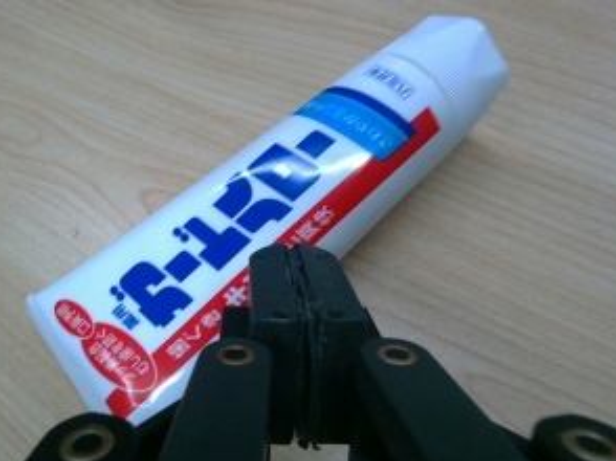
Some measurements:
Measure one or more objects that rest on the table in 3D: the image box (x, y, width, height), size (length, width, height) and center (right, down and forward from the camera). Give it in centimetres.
1. white toothpaste tube: [27, 17, 480, 406], [14.4, 4.2, 3.9], [-0.6, -0.7, 13.1] cm

